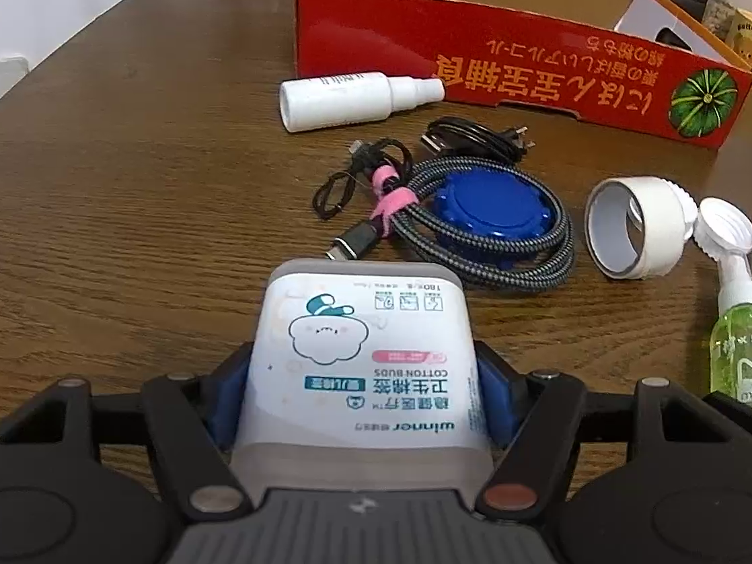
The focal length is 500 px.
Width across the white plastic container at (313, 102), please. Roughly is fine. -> I'd put it at 3 cm.
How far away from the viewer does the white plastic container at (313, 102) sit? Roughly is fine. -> About 26 cm from the camera.
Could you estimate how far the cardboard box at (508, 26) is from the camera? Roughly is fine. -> It's 28 cm away.
